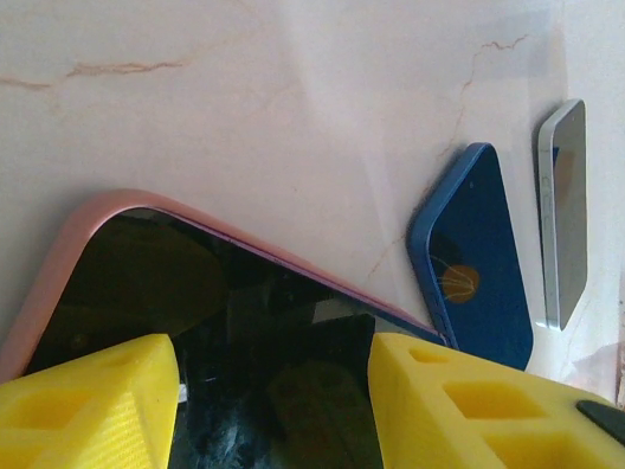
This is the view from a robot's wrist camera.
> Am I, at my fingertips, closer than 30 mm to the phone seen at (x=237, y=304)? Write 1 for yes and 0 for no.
1
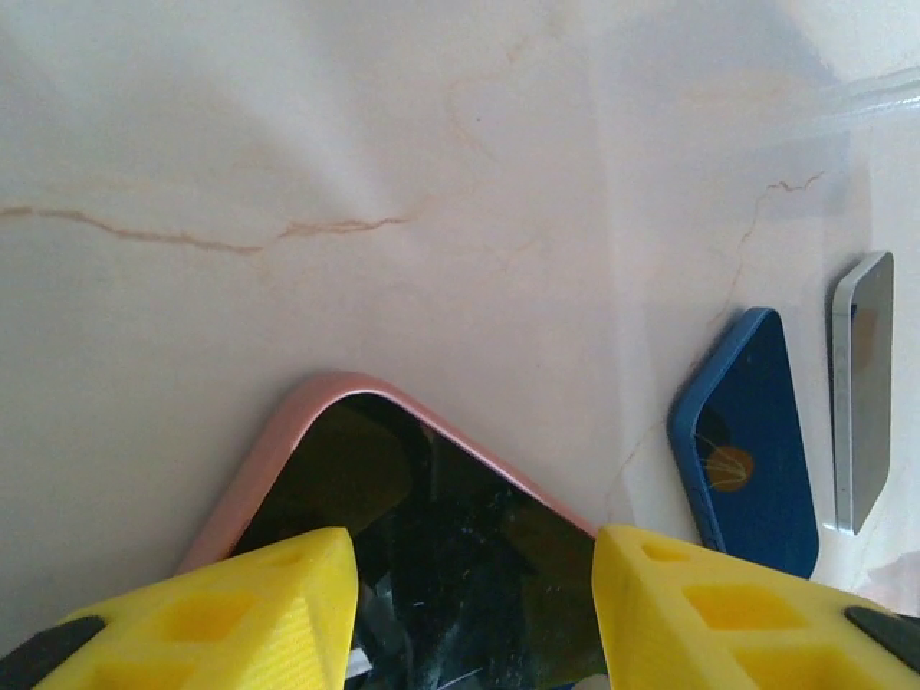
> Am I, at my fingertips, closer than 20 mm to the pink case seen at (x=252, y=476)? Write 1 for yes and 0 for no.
0
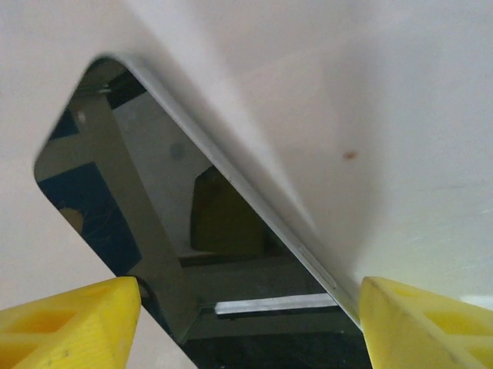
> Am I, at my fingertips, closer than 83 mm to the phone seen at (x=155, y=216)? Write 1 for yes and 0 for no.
1
